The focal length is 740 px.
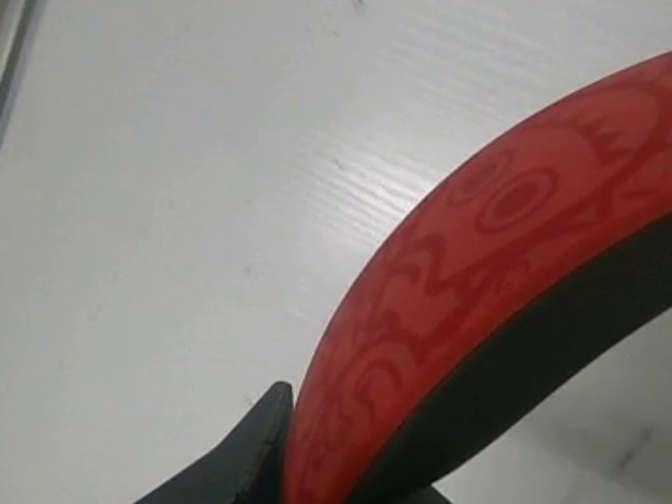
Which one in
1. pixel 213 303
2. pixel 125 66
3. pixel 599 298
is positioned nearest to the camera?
pixel 599 298

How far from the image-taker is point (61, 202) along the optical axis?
0.354m

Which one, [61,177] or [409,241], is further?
[61,177]

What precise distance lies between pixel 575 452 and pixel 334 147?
0.149 metres

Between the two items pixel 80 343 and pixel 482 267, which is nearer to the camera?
pixel 482 267

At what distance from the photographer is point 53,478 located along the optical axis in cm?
34.6

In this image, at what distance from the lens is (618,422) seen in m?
0.254

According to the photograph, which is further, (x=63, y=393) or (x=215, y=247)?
(x=63, y=393)

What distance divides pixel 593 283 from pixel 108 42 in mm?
320

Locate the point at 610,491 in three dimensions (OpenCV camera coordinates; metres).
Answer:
(0.097, 0.085, 0.253)

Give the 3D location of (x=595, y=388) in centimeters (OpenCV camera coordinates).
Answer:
(9.2, 4.8, 25.7)

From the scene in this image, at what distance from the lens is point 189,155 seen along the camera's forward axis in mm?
328

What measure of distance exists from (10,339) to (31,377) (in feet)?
0.073

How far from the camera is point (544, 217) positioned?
3.07 inches

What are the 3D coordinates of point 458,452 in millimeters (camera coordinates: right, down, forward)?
(14, 23, 83)

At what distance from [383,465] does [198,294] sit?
0.250 m

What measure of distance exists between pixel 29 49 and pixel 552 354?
1.170 feet

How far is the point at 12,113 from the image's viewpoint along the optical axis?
0.370 meters

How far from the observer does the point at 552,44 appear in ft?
0.893

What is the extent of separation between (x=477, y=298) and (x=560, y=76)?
0.215 meters

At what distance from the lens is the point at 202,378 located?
319 millimetres

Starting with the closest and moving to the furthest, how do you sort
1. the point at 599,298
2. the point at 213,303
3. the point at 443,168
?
the point at 599,298 → the point at 443,168 → the point at 213,303

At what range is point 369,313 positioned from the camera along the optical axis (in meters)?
0.093
